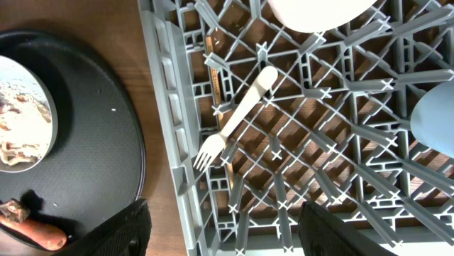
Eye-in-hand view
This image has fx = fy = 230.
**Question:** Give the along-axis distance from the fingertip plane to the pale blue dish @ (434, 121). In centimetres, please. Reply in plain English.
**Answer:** In the pointing direction, the distance still to close between the jaws and the pale blue dish @ (434, 121) is 13.5cm.

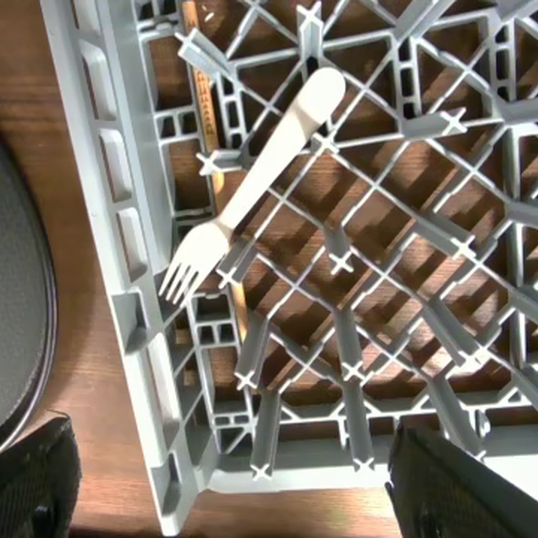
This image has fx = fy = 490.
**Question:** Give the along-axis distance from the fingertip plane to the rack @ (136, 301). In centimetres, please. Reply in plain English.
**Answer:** In the pointing direction, the distance still to close between the jaws and the rack @ (136, 301) is 14.8cm.

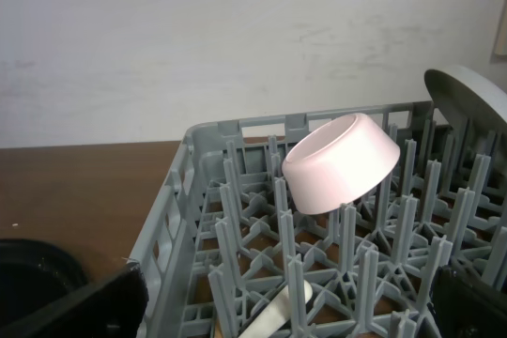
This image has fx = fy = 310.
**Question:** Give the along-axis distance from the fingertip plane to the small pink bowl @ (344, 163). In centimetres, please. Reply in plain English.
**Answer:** In the pointing direction, the distance still to close between the jaws and the small pink bowl @ (344, 163) is 16.8cm.

